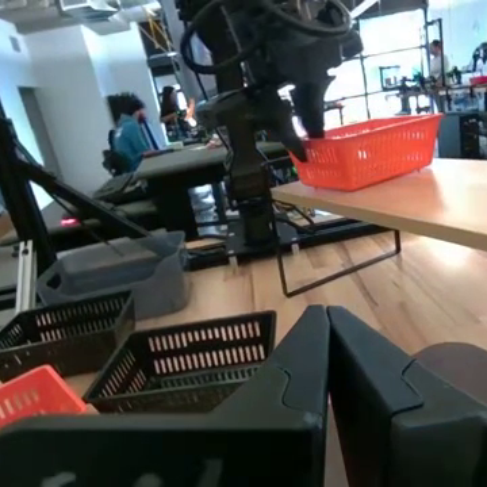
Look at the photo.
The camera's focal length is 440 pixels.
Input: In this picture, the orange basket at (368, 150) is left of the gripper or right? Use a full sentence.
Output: Relative to my fingers, the orange basket at (368, 150) is on my right.
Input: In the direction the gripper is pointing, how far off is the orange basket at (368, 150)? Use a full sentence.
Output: The along-axis distance from the fingertips to the orange basket at (368, 150) works out to 35.3 cm.
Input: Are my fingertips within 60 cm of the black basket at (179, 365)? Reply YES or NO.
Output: YES.
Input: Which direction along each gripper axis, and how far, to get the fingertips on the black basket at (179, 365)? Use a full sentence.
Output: Move the gripper 12.6 cm left, 22.1 cm down and 28.5 cm forward.
